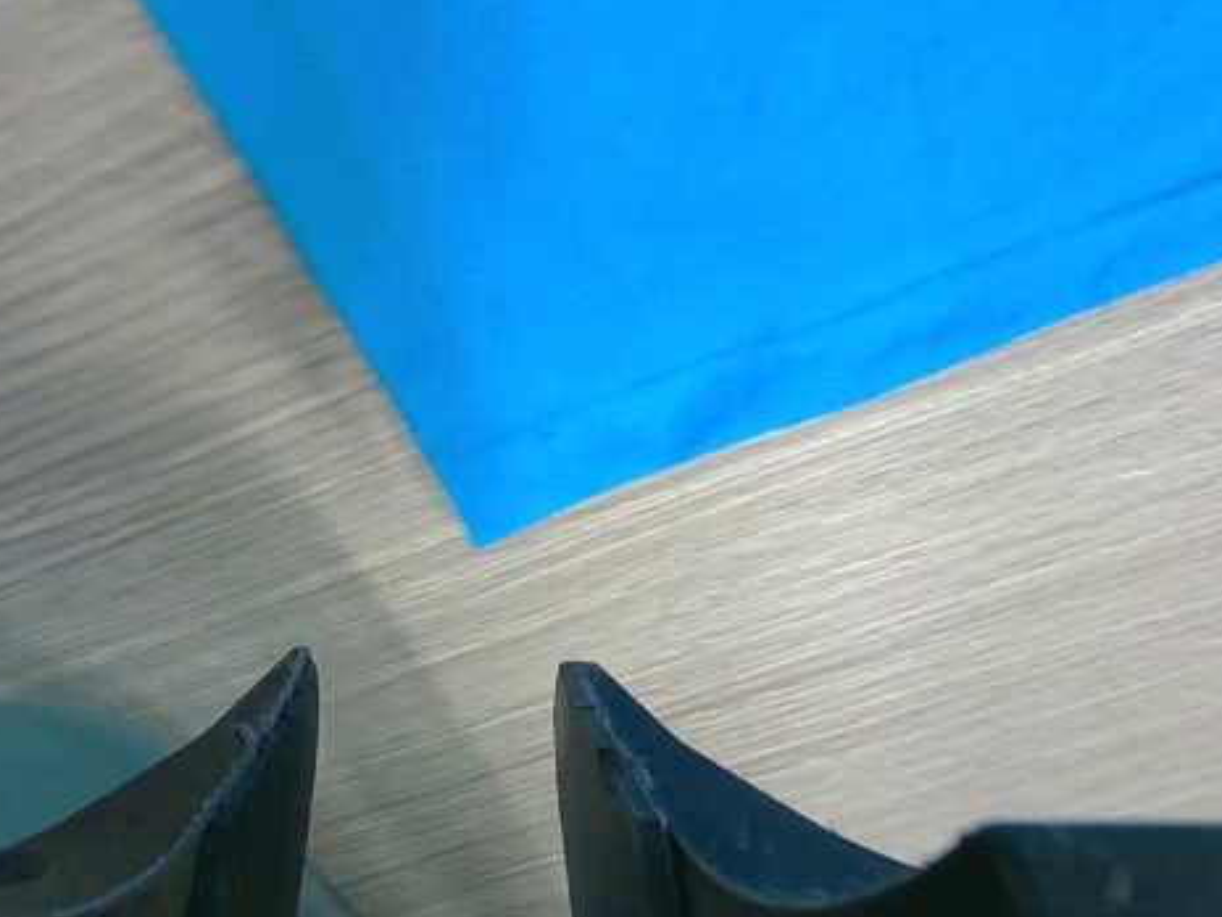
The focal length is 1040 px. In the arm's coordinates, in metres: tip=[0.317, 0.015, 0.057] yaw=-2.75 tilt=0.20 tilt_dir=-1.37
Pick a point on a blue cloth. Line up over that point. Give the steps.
Blue cloth: pixel (649, 188)
Spot straight below the gripper: (435, 497)
Offset right in the image: about 0.031 m
Offset up in the image: about 0.055 m
Image right, in the arm's axes = (cos(yaw), sin(yaw)) = (cos(-2.75), sin(-2.75)) = (-0.924, -0.382)
Image up, in the arm's axes = (-sin(yaw), cos(yaw)) = (0.382, -0.924)
Move = offset right * image right + offset up * image up = 0.031 * (-0.924, -0.382) + 0.055 * (0.382, -0.924) = (-0.008, -0.063) m
Target = tip + move = (0.317, 0.015) + (-0.008, -0.063) = (0.309, -0.048) m
Distance to move = sqrt((-0.008)^2 + (-0.063)^2) = 0.064 m
Already lined up (within 0.02 m)? 0.064 >= 0.02, so no
